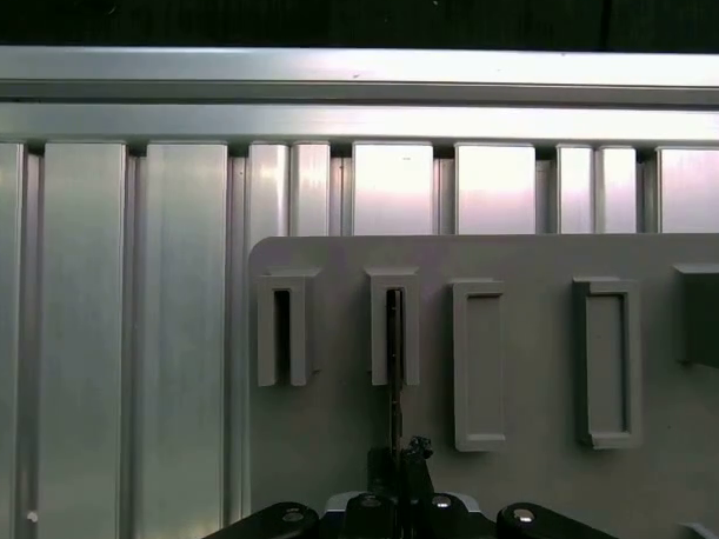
1. Hey, which is nearer the camera, the spot at pixel (280,325) or the spot at pixel (228,65)?
I'd say the spot at pixel (280,325).
2. Range to the spot at pixel (518,87), in mm?
The spot at pixel (518,87) sits about 180 mm away.
3. What's the camera's distance to the spot at pixel (520,447), in mm?
That's 170 mm.
4. At what distance from the camera does the spot at pixel (80,91) appear, in mm?
180 mm.
5. Not the pixel distance, the real one: how far is the spot at pixel (520,447) from the spot at pixel (496,365), in mm?
They're about 35 mm apart.
6. I'd like the distance from the camera to the spot at pixel (496,365). I need it in mm.
I'd estimate 161 mm.
